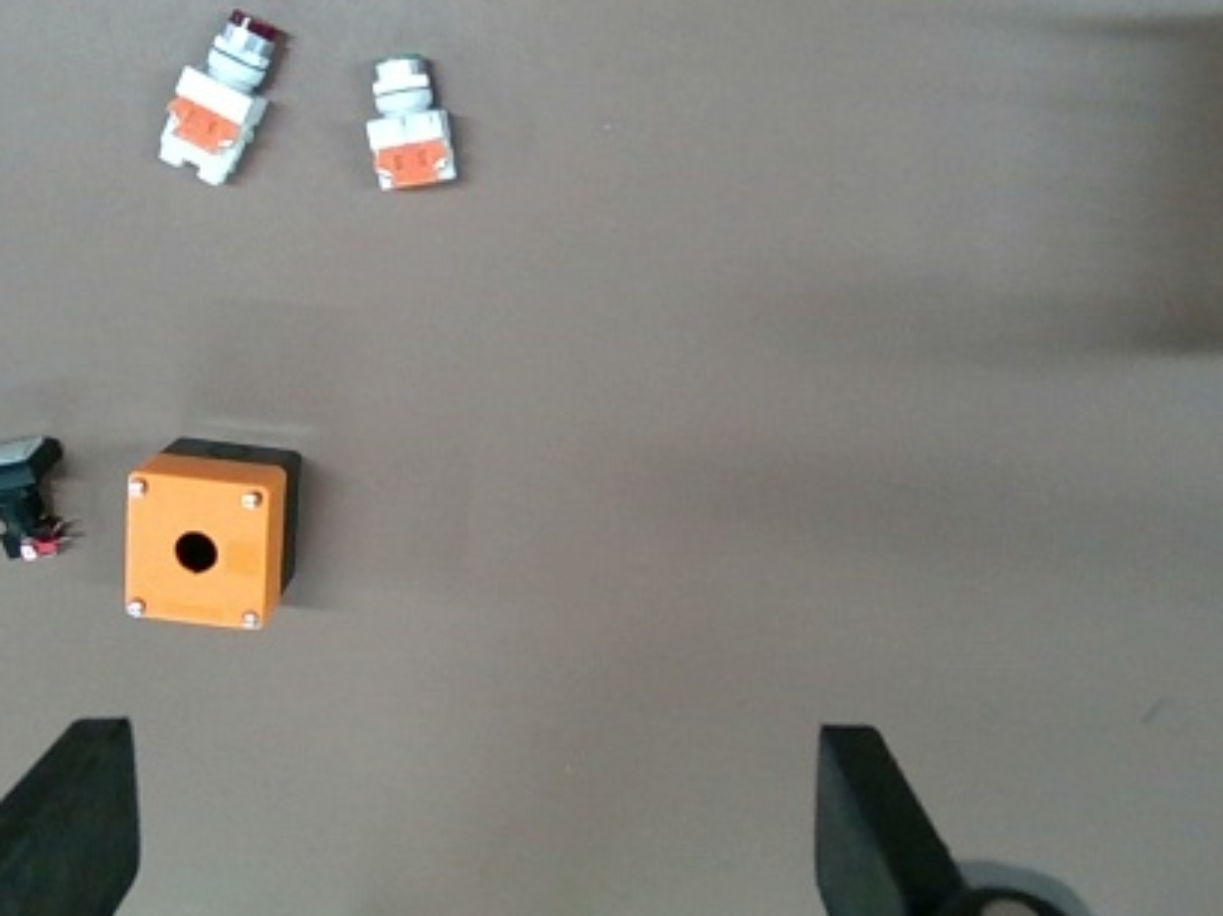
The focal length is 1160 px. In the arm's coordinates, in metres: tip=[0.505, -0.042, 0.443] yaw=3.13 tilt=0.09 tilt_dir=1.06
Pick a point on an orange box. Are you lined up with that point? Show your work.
Orange box: at (213, 505)
Where the gripper would land: (567, 327)
Offset right in the picture ≈ -0.175 m
Offset up in the picture ≈ -0.078 m
Picture right, in the arm's axes = (cos(yaw), sin(yaw)) = (cos(3.13), sin(3.13)) = (-1.000, 0.012)
Picture up, in the arm's axes = (-sin(yaw), cos(yaw)) = (-0.012, -1.000)
Move = offset right × picture right + offset up × picture up = -0.175 × (-1.000, 0.012) + (-0.078) × (-0.012, -1.000) = (0.176, 0.076) m
New position = tip + move = (0.505, -0.042) + (0.176, 0.076) = (0.681, 0.034) m
Distance to move = √(0.176² + 0.076²) = 0.192 m
Lined up (within 0.02 m)? 0.192 ≥ 0.02, so no
